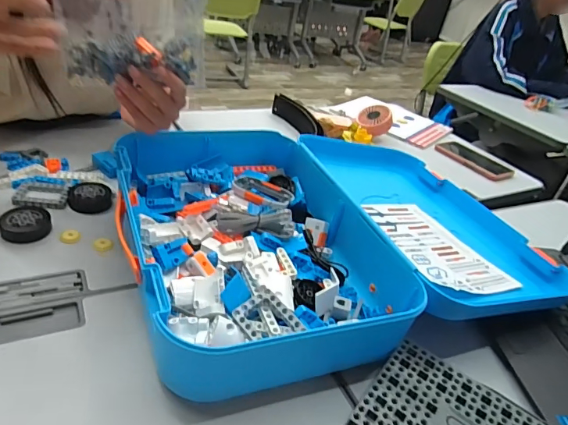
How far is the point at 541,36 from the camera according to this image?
1598mm

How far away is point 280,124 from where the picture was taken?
1004 millimetres

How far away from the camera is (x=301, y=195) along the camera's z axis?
2.213ft

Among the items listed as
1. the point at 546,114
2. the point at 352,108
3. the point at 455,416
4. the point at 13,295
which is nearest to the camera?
the point at 455,416

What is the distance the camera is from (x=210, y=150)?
2.214 feet

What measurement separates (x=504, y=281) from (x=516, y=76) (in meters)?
1.134

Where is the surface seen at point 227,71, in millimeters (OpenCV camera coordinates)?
(-358, -896, 2780)

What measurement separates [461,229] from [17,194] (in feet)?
2.153

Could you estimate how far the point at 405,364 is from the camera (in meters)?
0.452

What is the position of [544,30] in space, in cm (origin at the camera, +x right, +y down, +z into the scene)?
(91.7, -64.2, 159.2)

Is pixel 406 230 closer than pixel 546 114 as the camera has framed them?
Yes

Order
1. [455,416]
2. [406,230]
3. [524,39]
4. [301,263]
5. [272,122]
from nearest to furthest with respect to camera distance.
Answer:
[455,416] < [301,263] < [406,230] < [272,122] < [524,39]

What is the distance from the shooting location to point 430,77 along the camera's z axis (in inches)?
71.22

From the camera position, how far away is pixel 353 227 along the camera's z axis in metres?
0.574

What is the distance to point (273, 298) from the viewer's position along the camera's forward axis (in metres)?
0.463

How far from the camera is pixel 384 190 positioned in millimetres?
742

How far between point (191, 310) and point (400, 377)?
22.4 cm

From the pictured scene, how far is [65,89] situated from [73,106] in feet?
0.118

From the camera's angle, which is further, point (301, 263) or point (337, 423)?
point (301, 263)

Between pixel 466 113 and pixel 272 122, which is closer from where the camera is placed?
pixel 272 122

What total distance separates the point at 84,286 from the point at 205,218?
0.171 metres

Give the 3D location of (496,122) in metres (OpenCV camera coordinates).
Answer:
(0.641, -0.273, 1.355)

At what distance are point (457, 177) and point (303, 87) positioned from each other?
210.3cm
